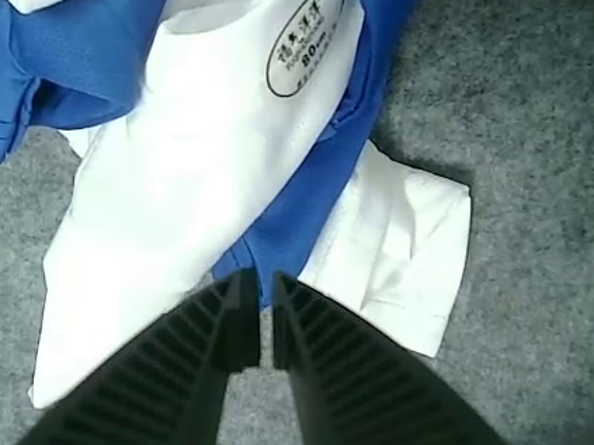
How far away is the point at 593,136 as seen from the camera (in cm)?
22.7

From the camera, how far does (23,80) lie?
0.188 meters

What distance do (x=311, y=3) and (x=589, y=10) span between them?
11.6cm

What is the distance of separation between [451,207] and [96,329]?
127 mm

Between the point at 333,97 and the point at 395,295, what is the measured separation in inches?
3.64

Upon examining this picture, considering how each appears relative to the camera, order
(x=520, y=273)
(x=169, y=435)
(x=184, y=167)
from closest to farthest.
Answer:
(x=169, y=435), (x=184, y=167), (x=520, y=273)

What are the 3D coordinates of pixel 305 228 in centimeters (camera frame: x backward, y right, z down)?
(-19.9, 0.3, 0.2)

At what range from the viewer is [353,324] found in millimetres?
113

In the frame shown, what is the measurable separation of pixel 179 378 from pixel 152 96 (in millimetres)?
94

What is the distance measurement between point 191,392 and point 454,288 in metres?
0.162

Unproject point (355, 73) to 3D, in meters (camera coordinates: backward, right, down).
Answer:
(-0.177, 0.017, -0.042)

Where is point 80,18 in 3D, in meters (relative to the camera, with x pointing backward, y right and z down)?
(-0.165, -0.057, -0.054)

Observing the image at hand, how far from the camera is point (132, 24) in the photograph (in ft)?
0.549

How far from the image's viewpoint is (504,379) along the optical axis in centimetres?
25.4

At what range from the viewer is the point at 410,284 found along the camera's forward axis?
9.36 inches

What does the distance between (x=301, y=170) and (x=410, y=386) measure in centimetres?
10.5

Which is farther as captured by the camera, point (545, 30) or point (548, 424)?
point (548, 424)

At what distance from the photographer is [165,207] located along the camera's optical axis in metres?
0.181

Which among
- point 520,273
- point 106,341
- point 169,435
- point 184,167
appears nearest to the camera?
point 169,435

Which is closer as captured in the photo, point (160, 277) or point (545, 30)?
point (160, 277)

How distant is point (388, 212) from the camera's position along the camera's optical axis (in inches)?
8.54

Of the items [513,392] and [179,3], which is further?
[513,392]

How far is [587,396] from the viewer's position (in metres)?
0.253
